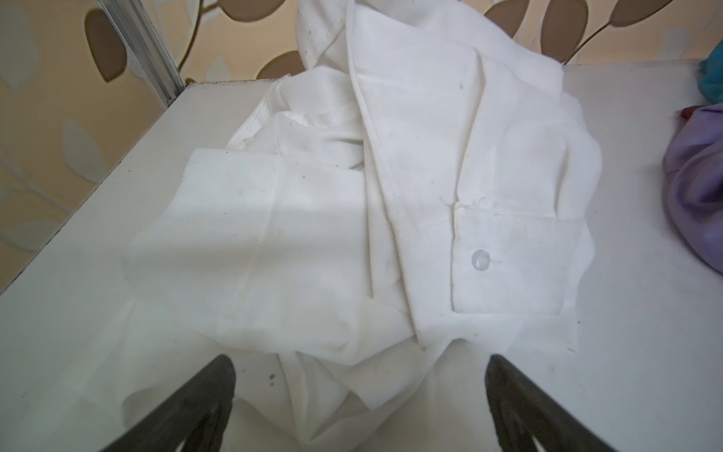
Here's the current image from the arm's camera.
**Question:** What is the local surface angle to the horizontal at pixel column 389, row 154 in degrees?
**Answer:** 46°

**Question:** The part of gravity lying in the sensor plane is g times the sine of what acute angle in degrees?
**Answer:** 40°

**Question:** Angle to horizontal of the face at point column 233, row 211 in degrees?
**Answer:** 24°

